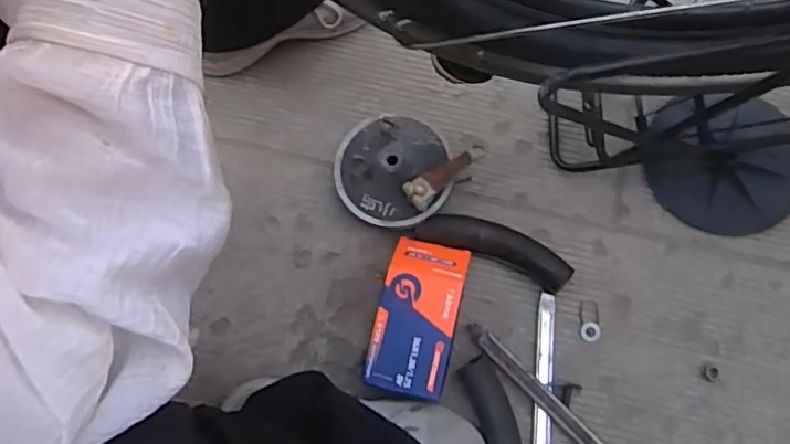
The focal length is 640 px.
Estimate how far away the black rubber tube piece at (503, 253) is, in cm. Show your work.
Edges: (426, 219), (571, 279)
True size ≈ 16.6 cm
Apparent size = √((571 − 426)² + (279 − 219)²) = 157 px
Distance from the camera = focal length × true size / apparent size = 640 × 16.6 / 157 = 67.7 cm
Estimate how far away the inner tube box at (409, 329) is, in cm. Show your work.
Edges: (432, 243), (399, 398)
True size ≈ 15.9 cm
Apparent size = √((432 − 399)² + (398 − 243)²) = 158 px
Distance from the camera = focal length × true size / apparent size = 640 × 15.9 / 158 = 64.4 cm
